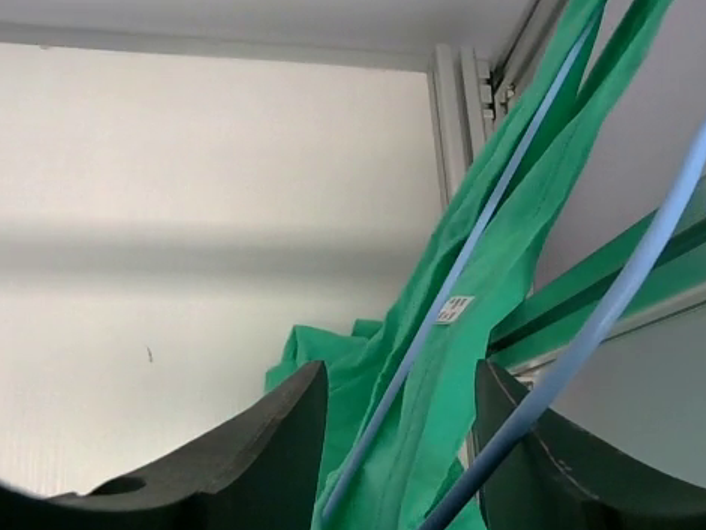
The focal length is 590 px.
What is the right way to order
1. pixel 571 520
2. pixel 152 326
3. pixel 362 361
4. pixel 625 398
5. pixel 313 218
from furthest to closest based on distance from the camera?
pixel 313 218
pixel 152 326
pixel 362 361
pixel 625 398
pixel 571 520

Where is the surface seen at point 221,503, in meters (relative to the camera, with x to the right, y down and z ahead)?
(-0.016, 0.029, 0.070)

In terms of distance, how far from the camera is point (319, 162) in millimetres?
565

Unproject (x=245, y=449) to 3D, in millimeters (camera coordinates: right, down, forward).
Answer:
(-16, 28, 90)

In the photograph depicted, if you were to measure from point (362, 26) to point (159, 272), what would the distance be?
30.3 cm

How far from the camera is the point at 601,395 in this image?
395 mm

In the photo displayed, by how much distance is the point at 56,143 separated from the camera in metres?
0.546

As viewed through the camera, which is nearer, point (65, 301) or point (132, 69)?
point (65, 301)

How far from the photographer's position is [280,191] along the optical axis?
0.551 m

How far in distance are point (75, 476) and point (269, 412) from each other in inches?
16.70

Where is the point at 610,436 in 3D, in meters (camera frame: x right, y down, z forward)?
(0.178, 0.118, 0.384)

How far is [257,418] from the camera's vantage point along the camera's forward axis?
10.5 centimetres

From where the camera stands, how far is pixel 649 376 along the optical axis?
1.126ft

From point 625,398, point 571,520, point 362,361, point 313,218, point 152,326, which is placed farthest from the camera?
point 313,218

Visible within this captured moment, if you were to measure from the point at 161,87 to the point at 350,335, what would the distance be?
29.3cm

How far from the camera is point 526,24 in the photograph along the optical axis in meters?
0.574

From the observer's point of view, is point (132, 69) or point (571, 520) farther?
point (132, 69)

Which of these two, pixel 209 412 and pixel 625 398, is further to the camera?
pixel 209 412

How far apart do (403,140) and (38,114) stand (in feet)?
1.082

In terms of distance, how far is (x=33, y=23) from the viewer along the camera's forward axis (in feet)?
1.917

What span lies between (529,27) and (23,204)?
0.487m

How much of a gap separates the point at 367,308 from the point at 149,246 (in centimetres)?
19.5

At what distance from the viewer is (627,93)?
0.434 metres
